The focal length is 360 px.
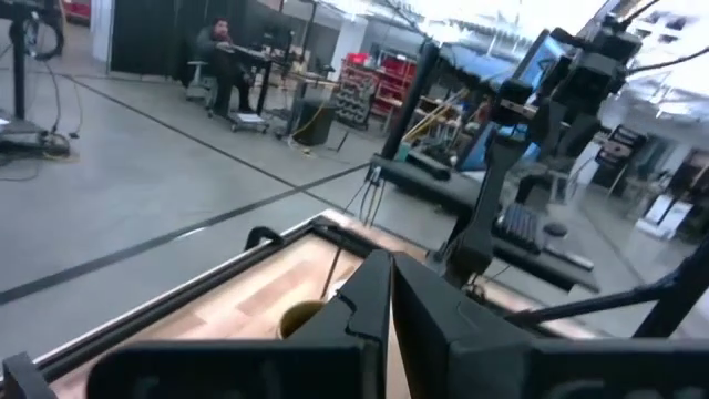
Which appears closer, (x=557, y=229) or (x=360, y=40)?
(x=557, y=229)

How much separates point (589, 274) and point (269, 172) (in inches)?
112.61

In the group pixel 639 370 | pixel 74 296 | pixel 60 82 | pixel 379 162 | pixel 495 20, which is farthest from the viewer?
pixel 495 20

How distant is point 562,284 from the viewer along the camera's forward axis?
102.4 centimetres

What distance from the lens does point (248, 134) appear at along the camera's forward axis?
4.31m

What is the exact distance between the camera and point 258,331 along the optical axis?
1.727ft

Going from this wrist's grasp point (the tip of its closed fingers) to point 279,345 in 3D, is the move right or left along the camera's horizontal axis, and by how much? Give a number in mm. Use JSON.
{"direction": "left", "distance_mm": 18}

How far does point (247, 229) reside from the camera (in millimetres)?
2435

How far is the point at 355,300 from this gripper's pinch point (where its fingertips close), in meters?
0.04

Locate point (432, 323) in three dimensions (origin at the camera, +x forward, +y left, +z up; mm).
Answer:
(65, -14, -22)

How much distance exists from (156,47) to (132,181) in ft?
9.52

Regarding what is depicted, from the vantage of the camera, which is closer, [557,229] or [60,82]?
[557,229]

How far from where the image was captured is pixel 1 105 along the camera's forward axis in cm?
266.3

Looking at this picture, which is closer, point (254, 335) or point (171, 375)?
point (171, 375)

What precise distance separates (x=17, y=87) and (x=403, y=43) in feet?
13.53

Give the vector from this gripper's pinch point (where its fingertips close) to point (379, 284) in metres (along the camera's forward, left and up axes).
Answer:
(-0.029, 0.005, 0.001)

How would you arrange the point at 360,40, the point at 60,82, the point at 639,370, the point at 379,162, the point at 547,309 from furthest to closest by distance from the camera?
the point at 360,40 > the point at 60,82 > the point at 379,162 > the point at 547,309 > the point at 639,370

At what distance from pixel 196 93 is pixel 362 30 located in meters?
2.43

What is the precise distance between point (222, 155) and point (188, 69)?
2108 mm

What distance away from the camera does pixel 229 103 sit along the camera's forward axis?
15.583 feet

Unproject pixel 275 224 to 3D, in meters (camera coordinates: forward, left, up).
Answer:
(2.598, 0.597, -0.155)

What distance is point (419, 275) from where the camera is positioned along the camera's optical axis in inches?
3.40

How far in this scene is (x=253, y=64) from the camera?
14.244 ft

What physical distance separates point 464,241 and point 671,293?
1.217 feet

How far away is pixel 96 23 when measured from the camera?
428.8cm

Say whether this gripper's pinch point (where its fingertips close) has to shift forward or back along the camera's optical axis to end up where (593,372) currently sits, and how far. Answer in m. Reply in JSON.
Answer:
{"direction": "back", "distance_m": 0.074}

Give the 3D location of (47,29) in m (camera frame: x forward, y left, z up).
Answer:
(2.652, 2.318, 1.295)
